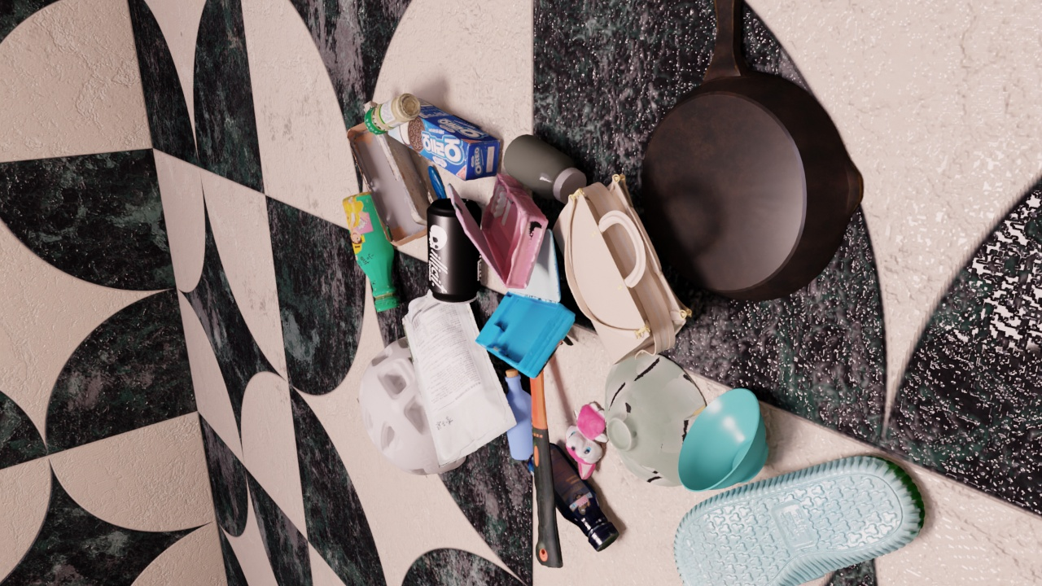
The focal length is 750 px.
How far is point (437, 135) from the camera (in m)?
1.06
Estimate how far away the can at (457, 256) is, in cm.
111.2
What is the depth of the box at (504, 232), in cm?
92.3
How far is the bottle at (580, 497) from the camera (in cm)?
103.4
